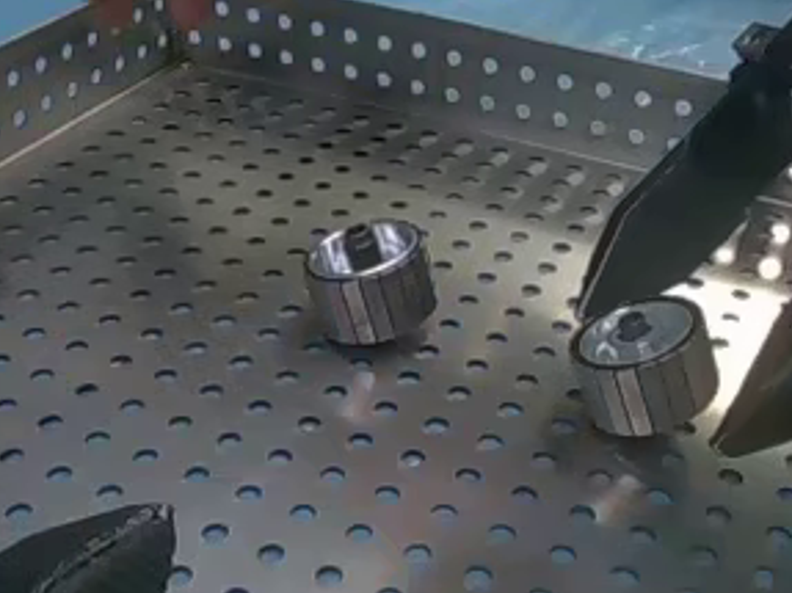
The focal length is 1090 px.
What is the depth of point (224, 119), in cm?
41.6
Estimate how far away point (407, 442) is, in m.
0.27
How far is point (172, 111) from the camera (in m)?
0.42
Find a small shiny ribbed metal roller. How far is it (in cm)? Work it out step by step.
Pixel: (644, 357)
Opposite edges: (580, 387), (710, 350)
Span in pixels = sqrt((710 - 580)^2 + (387 - 350)^2) = 135 px
True span: about 3.3 cm
Depth = focal length * true span / span in pixels = 1090 * 3.3 / 135 = 26.6 cm
